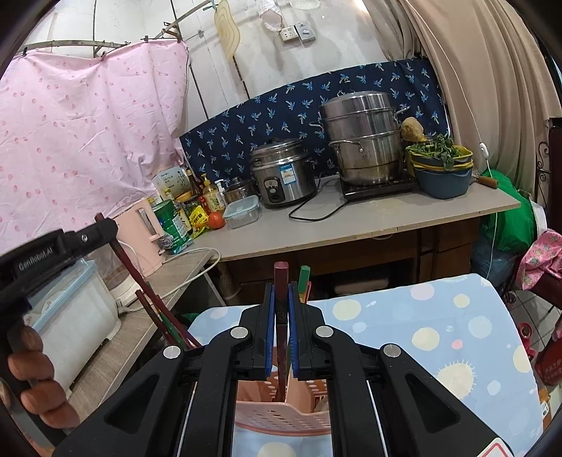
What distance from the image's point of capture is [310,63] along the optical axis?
882 mm

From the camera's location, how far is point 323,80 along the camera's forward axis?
0.829 metres

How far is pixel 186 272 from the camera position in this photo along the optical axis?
23.27 inches

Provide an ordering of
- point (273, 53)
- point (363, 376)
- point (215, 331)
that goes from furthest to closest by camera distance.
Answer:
point (273, 53)
point (215, 331)
point (363, 376)

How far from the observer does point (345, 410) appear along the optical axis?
0.041 m

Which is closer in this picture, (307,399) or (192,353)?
(192,353)

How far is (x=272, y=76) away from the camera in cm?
95.2

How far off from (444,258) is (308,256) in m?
0.528

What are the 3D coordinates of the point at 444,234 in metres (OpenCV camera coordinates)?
(0.559, -0.007, 0.603)

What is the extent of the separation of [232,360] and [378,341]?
1.034ft

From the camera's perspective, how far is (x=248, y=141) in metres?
1.071

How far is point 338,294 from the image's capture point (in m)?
1.061

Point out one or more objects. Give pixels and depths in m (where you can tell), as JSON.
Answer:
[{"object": "green-tipped chopstick", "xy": [303, 280]}, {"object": "blue polka-dot cloth", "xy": [439, 334], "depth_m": 0.252}]

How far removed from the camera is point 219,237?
0.839 m

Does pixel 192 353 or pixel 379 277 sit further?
pixel 379 277

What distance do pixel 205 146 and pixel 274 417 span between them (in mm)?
1267

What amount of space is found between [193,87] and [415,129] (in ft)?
4.059

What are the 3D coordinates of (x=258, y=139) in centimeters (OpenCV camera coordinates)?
(-12.4, -50.2, 105.5)
